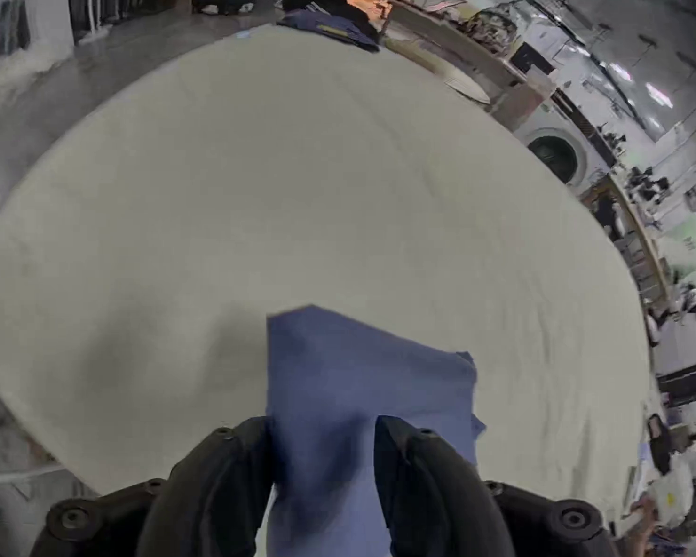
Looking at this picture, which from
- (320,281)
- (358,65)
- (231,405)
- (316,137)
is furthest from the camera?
(358,65)

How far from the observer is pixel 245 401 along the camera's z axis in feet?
0.649

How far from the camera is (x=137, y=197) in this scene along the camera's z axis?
22.5 centimetres

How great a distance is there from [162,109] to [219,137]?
5.00 inches

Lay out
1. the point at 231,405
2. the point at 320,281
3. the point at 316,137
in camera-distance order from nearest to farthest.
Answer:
the point at 231,405 → the point at 320,281 → the point at 316,137

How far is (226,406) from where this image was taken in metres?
0.190

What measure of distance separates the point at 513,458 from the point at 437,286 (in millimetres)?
267

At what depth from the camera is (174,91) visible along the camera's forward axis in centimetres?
30.3

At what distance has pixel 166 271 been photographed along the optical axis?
212mm

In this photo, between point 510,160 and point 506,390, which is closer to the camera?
point 506,390

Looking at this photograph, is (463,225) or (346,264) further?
(463,225)

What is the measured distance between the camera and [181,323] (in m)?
0.201

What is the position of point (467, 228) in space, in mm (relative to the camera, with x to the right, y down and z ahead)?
(181, -77, 379)

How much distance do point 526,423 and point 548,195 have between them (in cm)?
67.3

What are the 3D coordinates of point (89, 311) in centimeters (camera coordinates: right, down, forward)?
(-23.8, 2.5, 16.8)

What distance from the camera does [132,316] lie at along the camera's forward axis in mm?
185

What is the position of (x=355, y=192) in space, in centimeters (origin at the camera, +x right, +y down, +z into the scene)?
(1.0, -10.5, 31.8)

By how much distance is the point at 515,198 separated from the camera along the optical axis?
1.680ft

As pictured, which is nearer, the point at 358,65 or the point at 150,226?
the point at 150,226

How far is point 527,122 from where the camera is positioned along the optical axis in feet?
3.532

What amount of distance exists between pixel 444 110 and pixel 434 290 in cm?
52.9

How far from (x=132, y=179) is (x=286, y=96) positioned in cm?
26.1

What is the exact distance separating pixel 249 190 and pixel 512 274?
1.324 ft
